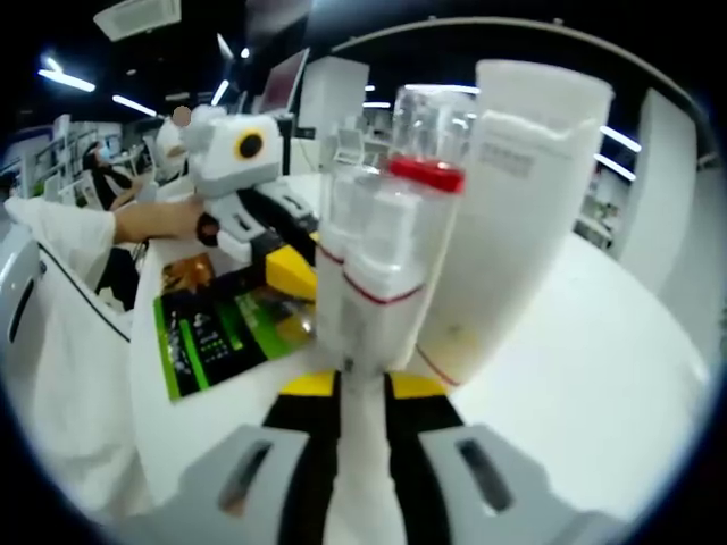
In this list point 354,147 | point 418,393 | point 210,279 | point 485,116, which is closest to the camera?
point 485,116

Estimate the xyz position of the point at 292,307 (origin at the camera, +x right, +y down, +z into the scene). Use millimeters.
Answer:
(-57, 32, 191)

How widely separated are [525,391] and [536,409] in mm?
20

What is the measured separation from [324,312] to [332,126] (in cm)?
468.6

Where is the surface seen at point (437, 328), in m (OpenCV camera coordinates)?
(0.039, 0.030, 0.114)

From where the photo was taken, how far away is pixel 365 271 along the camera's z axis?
90mm

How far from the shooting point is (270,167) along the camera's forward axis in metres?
0.191

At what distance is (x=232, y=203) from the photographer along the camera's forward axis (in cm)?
17.6

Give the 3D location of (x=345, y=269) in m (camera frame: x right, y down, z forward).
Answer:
(-0.006, 0.000, 0.098)

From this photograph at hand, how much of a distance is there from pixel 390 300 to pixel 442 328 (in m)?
0.040

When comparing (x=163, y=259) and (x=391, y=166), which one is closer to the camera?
(x=391, y=166)

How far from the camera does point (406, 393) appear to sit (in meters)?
0.093

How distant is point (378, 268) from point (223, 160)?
158mm

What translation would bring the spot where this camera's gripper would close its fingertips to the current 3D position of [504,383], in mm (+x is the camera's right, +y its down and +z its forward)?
(99, 33, 16)

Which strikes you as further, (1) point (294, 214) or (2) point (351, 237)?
(1) point (294, 214)

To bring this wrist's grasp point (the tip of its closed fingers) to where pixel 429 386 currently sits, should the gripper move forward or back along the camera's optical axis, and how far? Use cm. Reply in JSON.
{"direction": "back", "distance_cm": 3.3}

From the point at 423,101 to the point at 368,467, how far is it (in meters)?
0.183

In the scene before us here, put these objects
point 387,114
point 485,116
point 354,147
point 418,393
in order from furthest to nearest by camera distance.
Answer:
point 387,114 > point 354,147 > point 418,393 > point 485,116

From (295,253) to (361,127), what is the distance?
3987mm

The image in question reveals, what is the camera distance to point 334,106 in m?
3.724

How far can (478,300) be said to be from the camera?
93 millimetres

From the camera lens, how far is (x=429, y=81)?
11.621 feet

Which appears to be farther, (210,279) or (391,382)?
(210,279)

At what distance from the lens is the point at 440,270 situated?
10.3 cm

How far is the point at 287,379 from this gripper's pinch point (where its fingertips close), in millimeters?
61

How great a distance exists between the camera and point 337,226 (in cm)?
9.3

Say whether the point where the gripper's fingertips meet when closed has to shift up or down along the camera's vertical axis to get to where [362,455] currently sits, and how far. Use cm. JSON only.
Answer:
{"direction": "down", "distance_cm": 4.6}
